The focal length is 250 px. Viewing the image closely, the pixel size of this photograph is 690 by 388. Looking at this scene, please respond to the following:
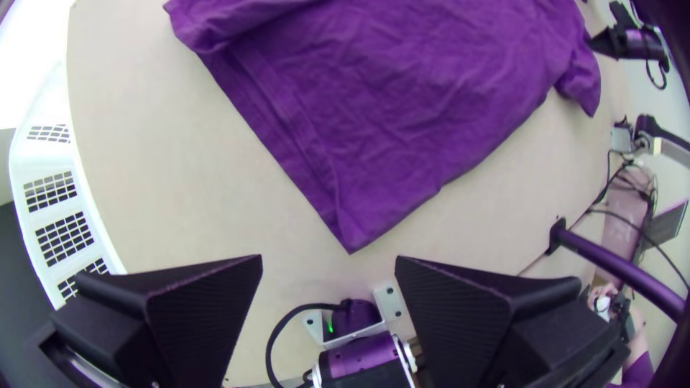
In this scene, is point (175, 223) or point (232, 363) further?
point (232, 363)

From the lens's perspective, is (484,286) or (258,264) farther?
(258,264)

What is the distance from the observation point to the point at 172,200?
0.230 metres

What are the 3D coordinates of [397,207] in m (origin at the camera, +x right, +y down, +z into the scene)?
(0.067, 0.008, 0.231)

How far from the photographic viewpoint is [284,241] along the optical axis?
0.246 meters

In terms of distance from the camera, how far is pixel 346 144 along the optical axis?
22.0 centimetres

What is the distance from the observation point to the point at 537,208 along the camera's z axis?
257mm

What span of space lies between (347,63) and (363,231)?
156 millimetres

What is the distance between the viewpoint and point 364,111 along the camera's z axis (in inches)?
8.39

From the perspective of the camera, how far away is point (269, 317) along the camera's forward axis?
0.875ft

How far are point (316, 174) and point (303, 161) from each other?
1.7 centimetres

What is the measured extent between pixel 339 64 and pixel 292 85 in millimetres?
47

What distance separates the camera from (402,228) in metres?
0.250

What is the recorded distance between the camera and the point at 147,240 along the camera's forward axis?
0.784 feet

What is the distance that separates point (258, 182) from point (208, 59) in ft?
0.443

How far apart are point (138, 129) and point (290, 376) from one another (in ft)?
1.255

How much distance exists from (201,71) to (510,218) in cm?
39.9

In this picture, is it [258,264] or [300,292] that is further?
[300,292]

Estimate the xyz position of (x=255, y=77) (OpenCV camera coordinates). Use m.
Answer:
(-0.065, -0.110, 0.200)

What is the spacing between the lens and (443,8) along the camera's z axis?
0.184 m

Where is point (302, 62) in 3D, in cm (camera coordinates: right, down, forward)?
(-2.3, -12.2, 19.6)

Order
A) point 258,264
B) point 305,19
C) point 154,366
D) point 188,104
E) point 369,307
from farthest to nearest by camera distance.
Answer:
1. point 369,307
2. point 188,104
3. point 305,19
4. point 258,264
5. point 154,366

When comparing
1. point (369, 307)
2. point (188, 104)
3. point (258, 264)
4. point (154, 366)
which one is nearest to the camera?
point (154, 366)
